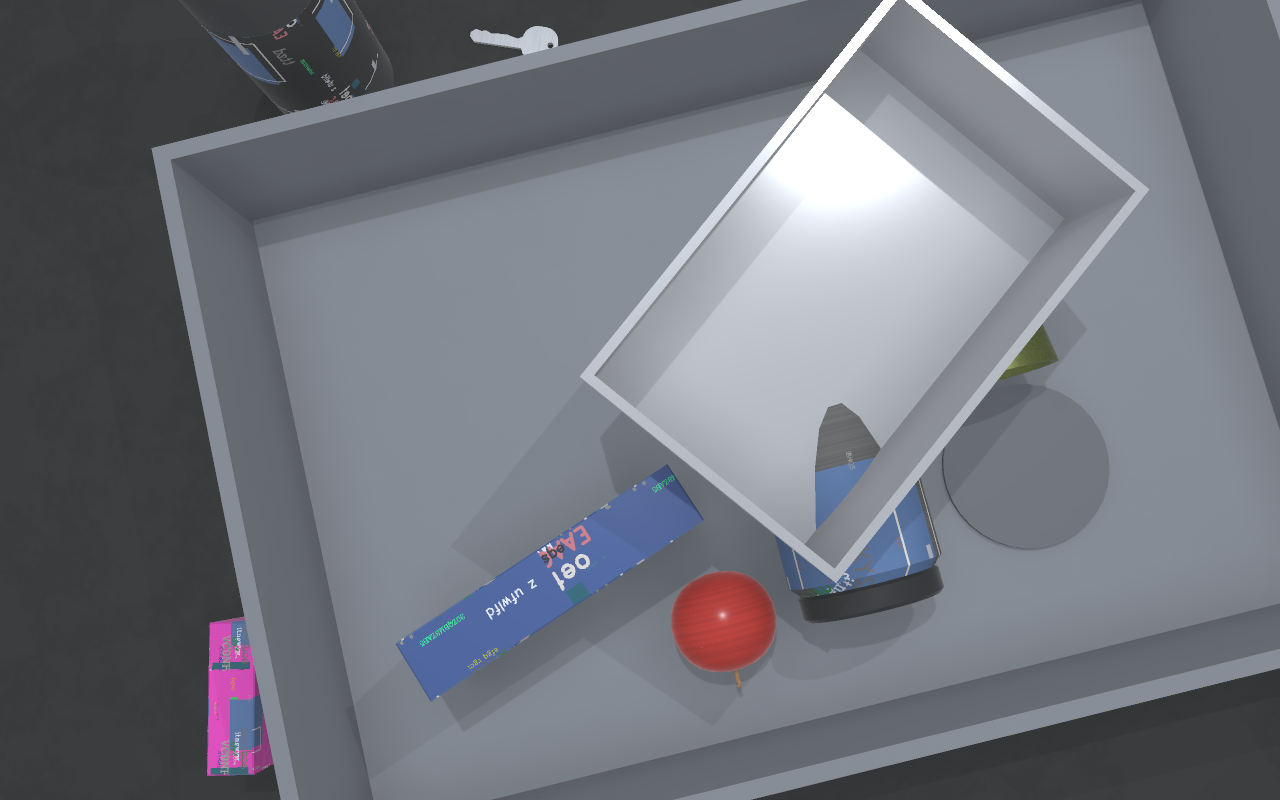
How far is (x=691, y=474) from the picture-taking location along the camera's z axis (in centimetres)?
68.8

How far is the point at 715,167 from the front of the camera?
0.711m

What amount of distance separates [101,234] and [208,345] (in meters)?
0.195

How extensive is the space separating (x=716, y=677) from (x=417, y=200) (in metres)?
0.350

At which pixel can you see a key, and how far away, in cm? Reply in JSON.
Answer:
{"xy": [524, 43], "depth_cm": 72.5}

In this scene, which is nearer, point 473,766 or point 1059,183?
point 1059,183

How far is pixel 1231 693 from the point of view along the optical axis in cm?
66.5

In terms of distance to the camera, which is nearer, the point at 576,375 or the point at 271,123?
the point at 271,123

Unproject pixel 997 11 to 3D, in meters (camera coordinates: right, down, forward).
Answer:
(0.216, -0.234, 0.679)

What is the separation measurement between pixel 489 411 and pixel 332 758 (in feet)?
0.718

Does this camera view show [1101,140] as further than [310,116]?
Yes

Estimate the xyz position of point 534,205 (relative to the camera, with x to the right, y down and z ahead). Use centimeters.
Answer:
(-6.7, -12.3, 71.2)

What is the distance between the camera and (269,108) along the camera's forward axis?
728 mm

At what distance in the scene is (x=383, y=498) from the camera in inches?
27.25

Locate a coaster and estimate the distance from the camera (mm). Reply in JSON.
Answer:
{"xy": [1027, 467], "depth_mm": 678}

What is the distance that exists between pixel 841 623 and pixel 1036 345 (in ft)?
0.650

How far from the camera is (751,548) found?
2.235 ft

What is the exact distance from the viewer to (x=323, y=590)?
67.5 cm

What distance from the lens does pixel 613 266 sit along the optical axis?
0.705m
